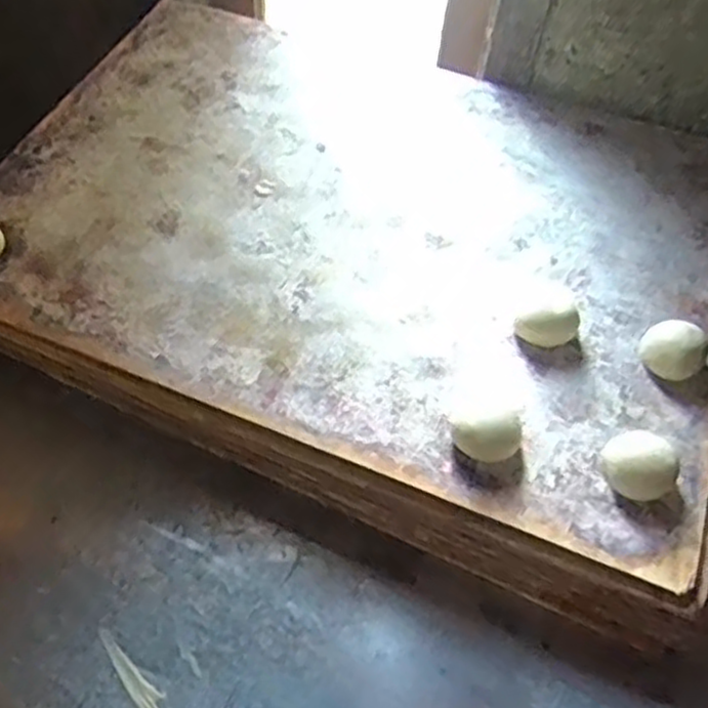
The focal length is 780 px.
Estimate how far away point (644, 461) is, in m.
0.469
